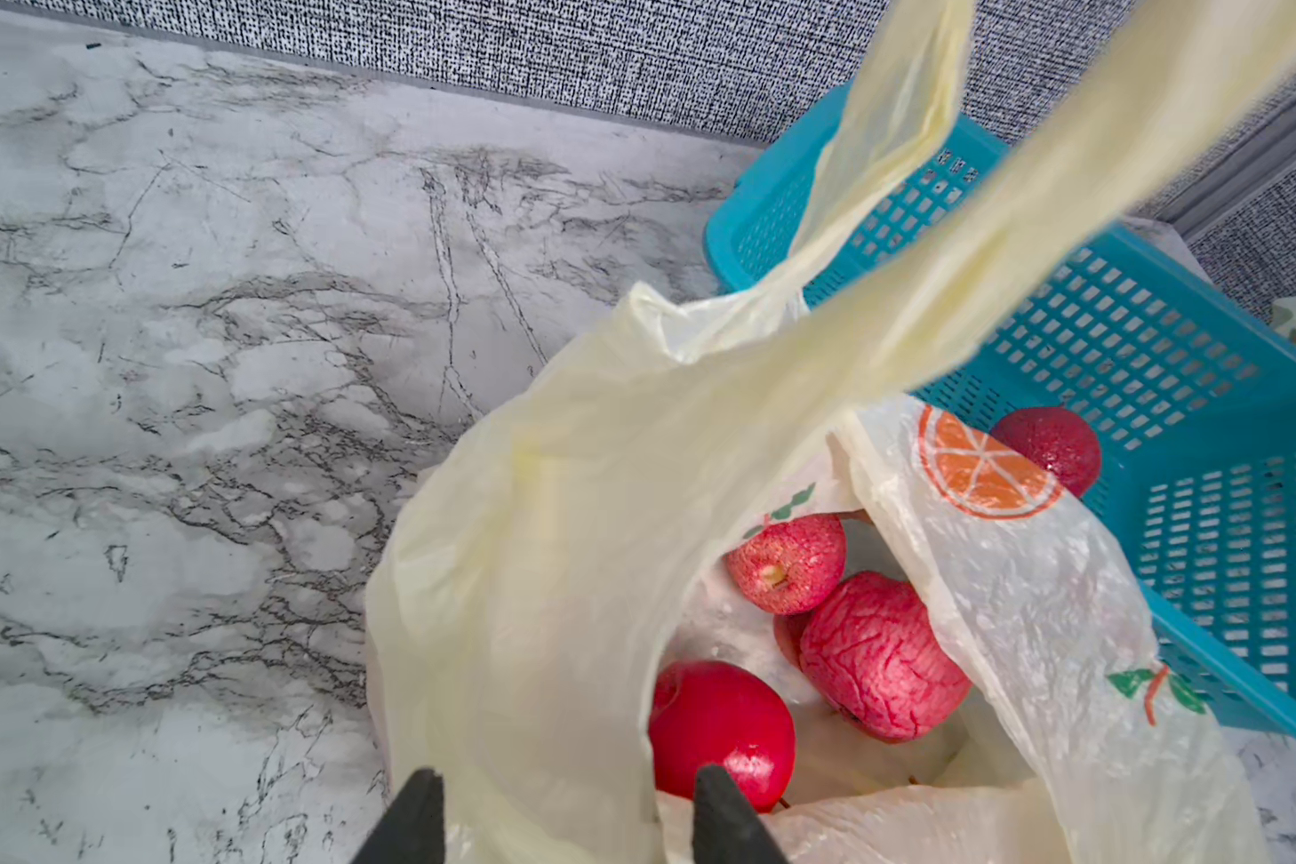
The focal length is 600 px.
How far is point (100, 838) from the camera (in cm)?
20.9
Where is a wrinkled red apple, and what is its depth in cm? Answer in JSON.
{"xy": [786, 566], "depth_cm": 26.3}
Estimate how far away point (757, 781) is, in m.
0.211
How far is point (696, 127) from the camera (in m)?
0.521
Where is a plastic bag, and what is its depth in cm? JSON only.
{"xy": [1106, 836], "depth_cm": 19.2}
